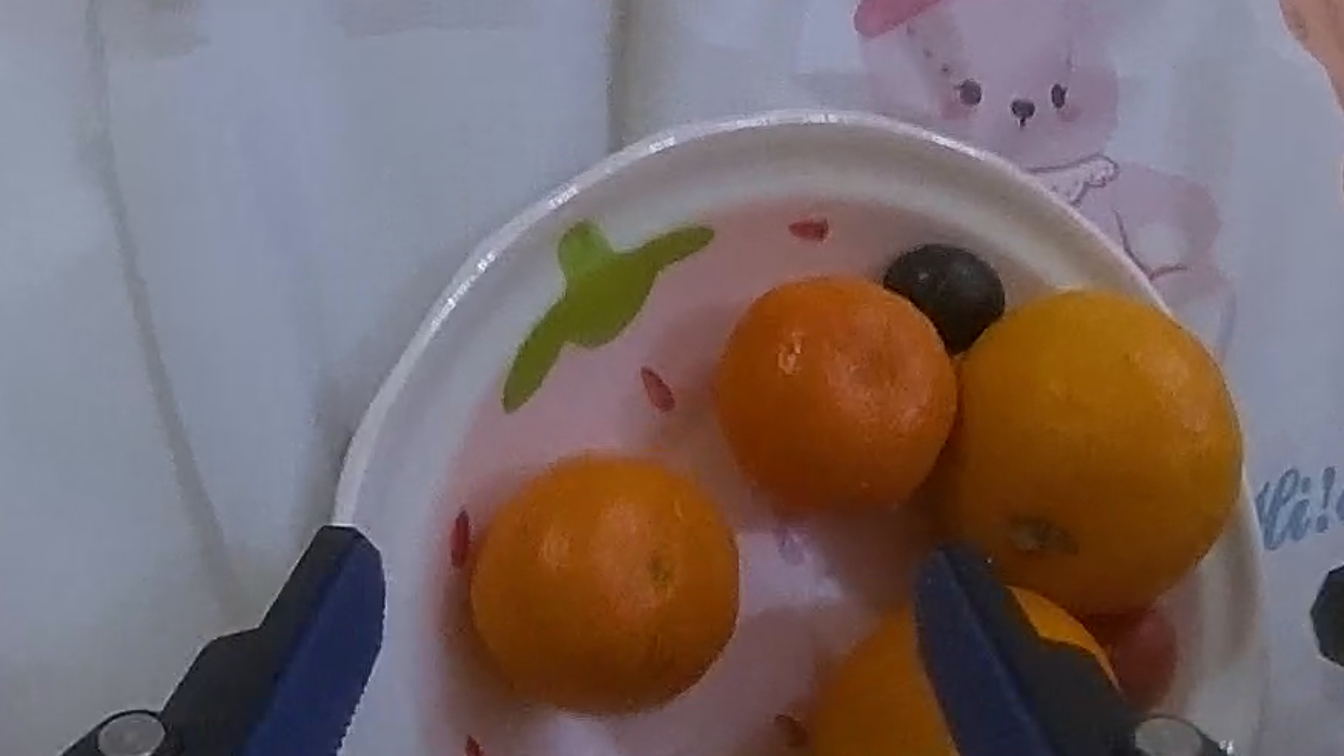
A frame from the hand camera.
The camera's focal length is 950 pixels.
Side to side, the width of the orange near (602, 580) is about 1.6 in.
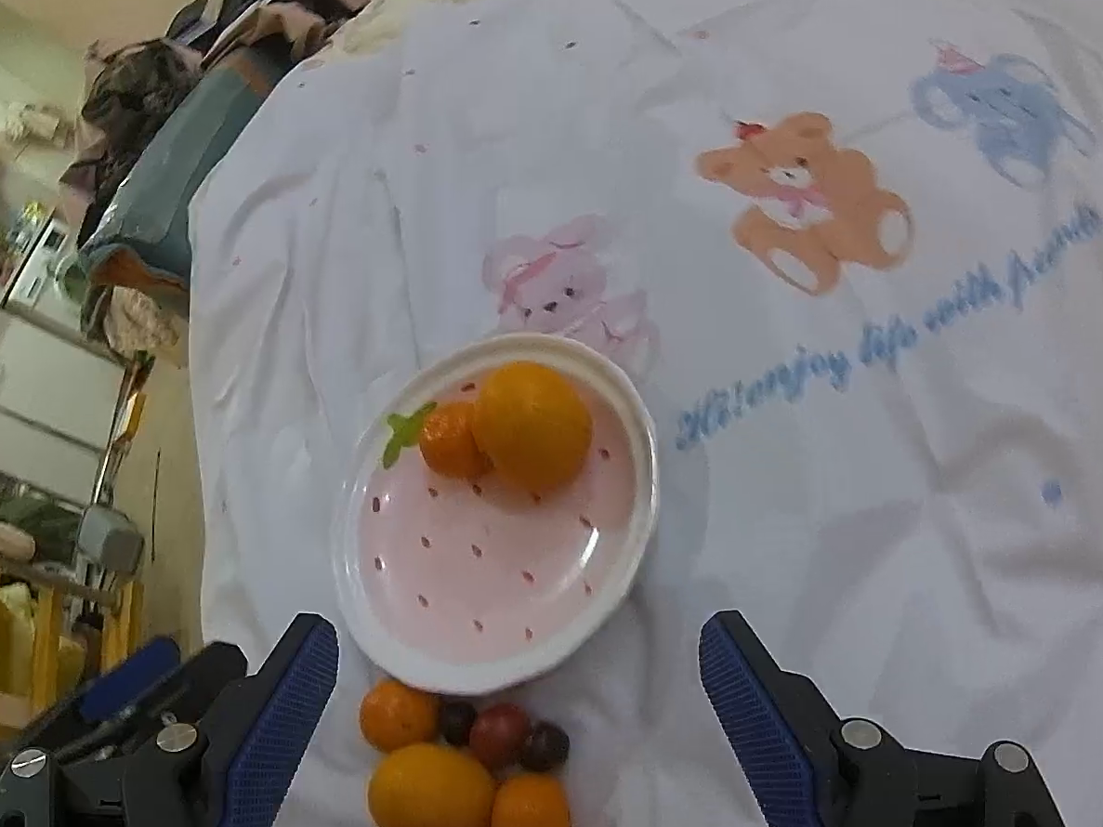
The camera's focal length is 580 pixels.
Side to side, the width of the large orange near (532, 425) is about 2.1 in.
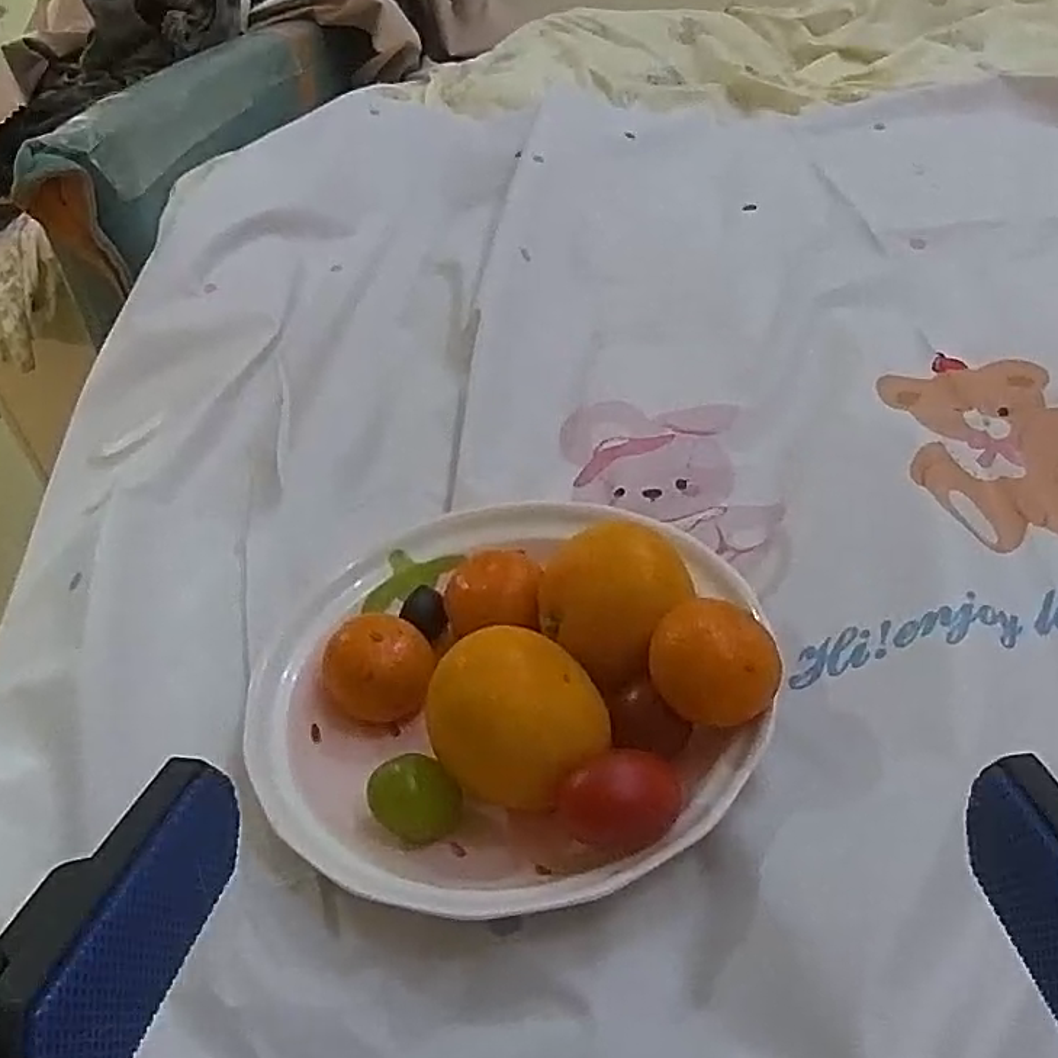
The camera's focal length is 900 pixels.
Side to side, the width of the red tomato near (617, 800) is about 1.5 in.
